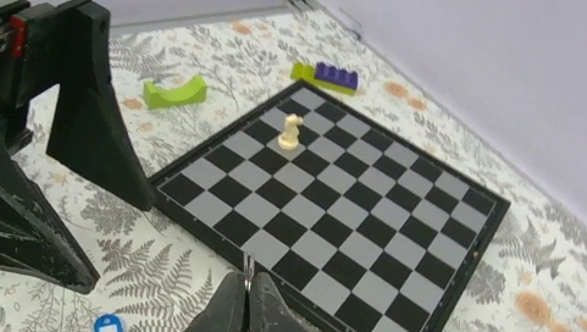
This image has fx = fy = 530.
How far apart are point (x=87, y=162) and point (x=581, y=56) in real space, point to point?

about 61.8 cm

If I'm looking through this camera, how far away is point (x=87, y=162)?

about 31.7 cm

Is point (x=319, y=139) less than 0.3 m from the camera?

nope

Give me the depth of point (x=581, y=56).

about 68.8 cm

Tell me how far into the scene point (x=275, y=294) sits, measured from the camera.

about 12.3 cm

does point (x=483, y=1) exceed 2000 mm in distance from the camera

nope

